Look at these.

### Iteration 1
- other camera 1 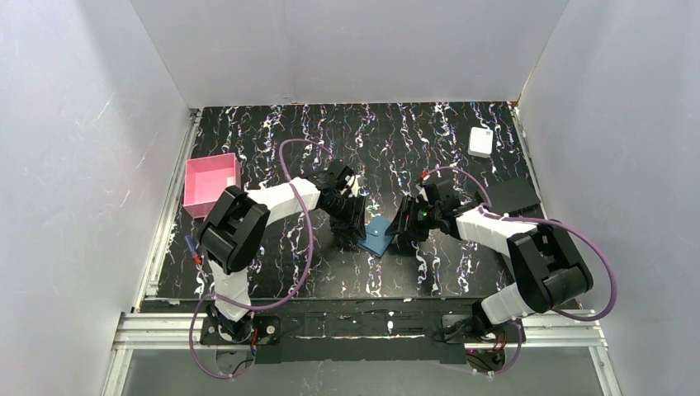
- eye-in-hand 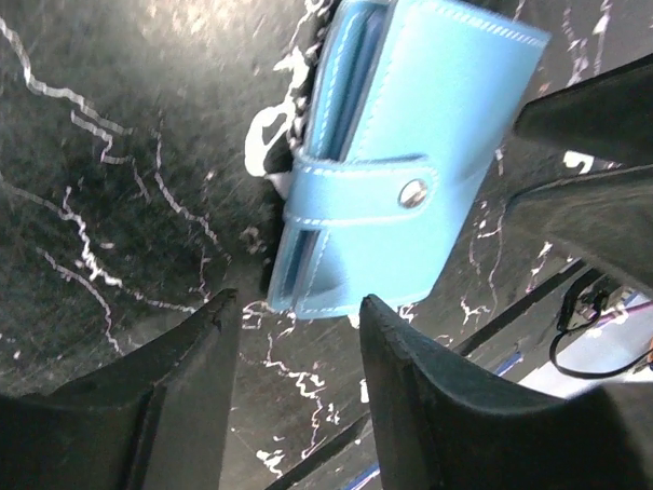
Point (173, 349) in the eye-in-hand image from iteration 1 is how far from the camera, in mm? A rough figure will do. 93

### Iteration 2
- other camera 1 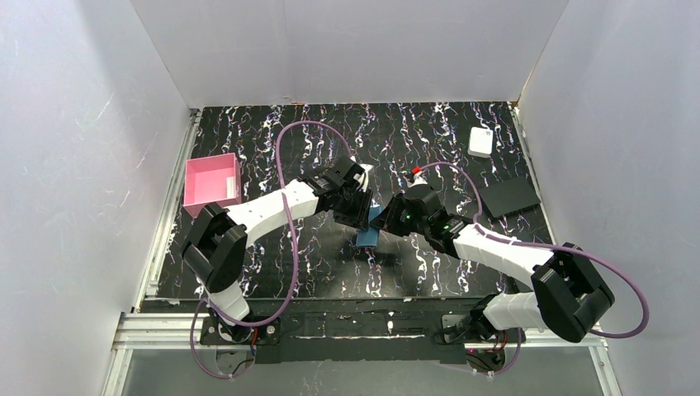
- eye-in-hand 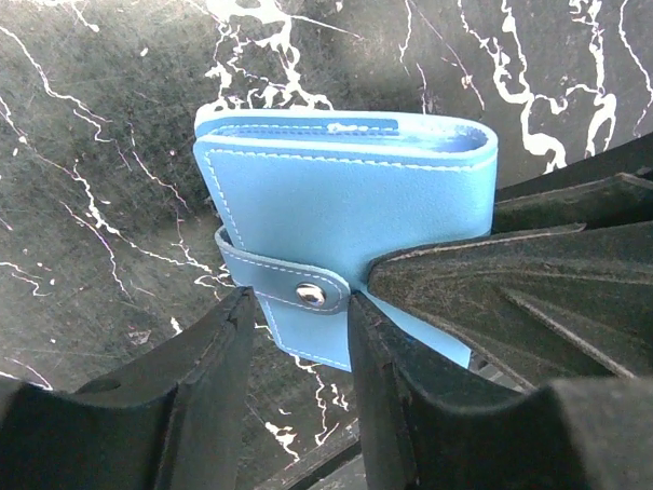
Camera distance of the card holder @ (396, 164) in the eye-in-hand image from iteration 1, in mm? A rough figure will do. 137
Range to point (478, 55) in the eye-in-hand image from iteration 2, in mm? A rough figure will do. 224
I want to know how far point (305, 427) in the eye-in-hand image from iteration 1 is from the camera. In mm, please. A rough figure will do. 251
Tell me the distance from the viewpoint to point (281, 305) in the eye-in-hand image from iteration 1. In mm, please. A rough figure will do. 164
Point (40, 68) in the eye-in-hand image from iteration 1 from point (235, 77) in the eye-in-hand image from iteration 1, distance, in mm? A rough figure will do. 43
